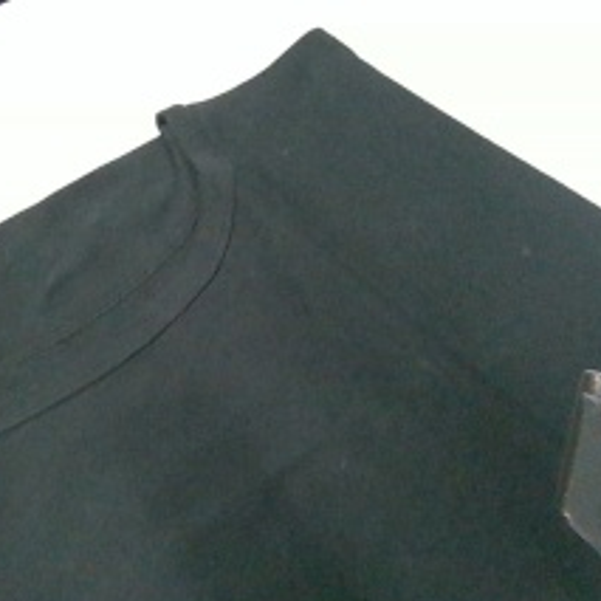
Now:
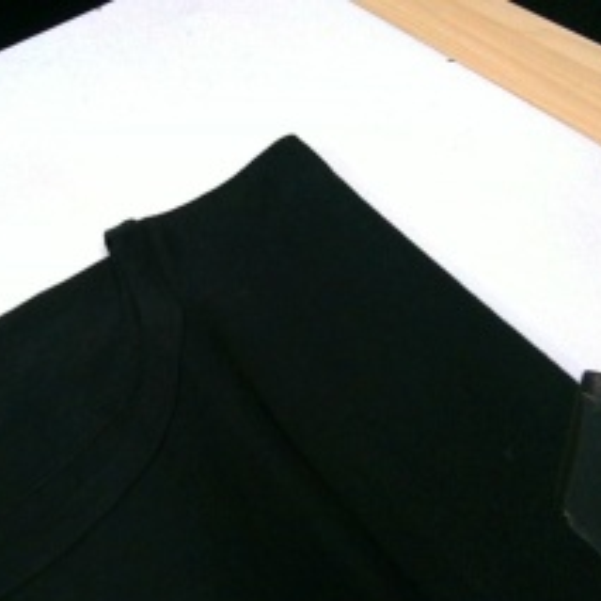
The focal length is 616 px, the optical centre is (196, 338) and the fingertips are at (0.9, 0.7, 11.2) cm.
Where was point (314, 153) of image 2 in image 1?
[341, 43]
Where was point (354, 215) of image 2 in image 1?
[382, 91]
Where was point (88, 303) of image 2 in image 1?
[145, 171]
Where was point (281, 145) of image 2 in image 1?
[309, 37]
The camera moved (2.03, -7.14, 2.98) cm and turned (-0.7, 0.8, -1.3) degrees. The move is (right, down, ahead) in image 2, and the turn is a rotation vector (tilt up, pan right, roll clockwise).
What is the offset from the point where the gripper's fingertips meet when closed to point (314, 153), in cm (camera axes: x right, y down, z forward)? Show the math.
In image 1: (341, 43)
Lens distortion: small
With the camera's turn undone = (341, 43) rotated by (0.7, -0.8, 1.3) degrees = (340, 38)
Parallax in y = 38 - 153 = -115 px
Pixels from centre = 38 - 338 = -300 px
Depth = (focal length * move down - pixels from centre * move ahead) / parallax = (616 * (-7.14) - (-300) * 2.98) / (-115) = (-4398.24 - (-894)) / (-115) = -3504.24 / (-115) = 30.5 cm
Right of the camera = (x - centre x) * depth / focal length = (314 - 196) * 30.5 / 616 = 5.8 cm
Down from the camera = (y - centre y) * depth / focal length = (153 - 338) * 30.5 / 616 = -9.2 cm
Offset = (right, down, depth) - fingertips = (5.8, -9.2, 30.5) - (0.9, 0.7, 11.2) = (4.9, -9.9, 19.3) cm
Between the fingers? no
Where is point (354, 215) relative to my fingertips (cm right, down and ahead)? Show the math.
In image 1: (382, 91)
Lens distortion: small
With the camera's turn undone = (382, 91) rotated by (0.7, -0.8, 1.3) degrees = (379, 87)
Parallax in y = 87 - 215 = -128 px
Pixels from centre = 87 - 338 = -251 px
Depth = (focal length * move down - pixels from centre * move ahead) / parallax = (616 * (-7.14) - (-251) * 2.98) / (-128) = (-4398.24 - (-747.98)) / (-128) = -3650.26 / (-128) = 28.5 cm
Right of the camera = (x - centre x) * depth / focal length = (354 - 196) * 28.5 / 616 = 7.3 cm
Down from the camera = (y - centre y) * depth / focal length = (215 - 338) * 28.5 / 616 = -5.7 cm
Offset = (right, down, depth) - fingertips = (7.3, -5.7, 28.5) - (0.9, 0.7, 11.2) = (6.4, -6.4, 17.3) cm
Between the fingers? no
